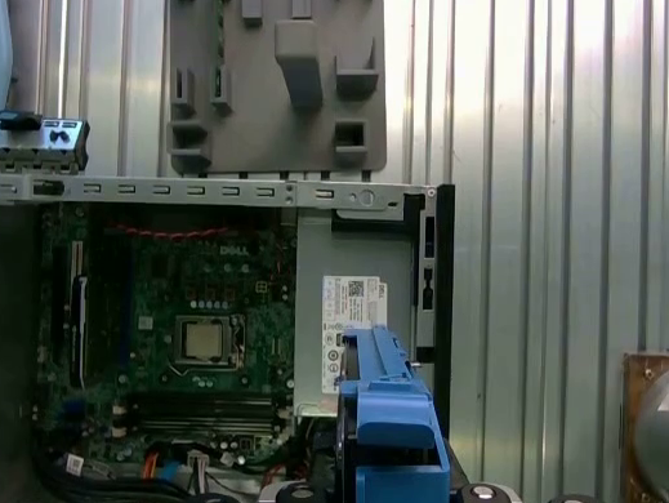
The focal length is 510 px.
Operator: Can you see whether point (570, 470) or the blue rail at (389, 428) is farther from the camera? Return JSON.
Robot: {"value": "point (570, 470)"}
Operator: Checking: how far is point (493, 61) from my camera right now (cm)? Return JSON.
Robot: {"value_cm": 49.8}
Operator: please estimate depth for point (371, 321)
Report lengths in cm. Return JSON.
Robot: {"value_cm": 33.7}
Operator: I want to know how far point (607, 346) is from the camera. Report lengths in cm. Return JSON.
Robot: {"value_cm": 49.3}
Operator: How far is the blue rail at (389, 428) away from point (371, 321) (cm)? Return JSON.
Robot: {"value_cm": 23.0}
